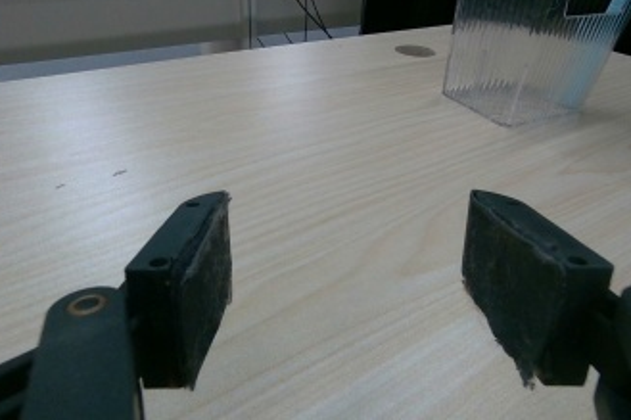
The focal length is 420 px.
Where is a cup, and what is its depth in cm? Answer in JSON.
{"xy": [543, 12], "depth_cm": 28.3}
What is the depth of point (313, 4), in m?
1.72
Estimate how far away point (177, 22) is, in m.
1.51
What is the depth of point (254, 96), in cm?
36.0
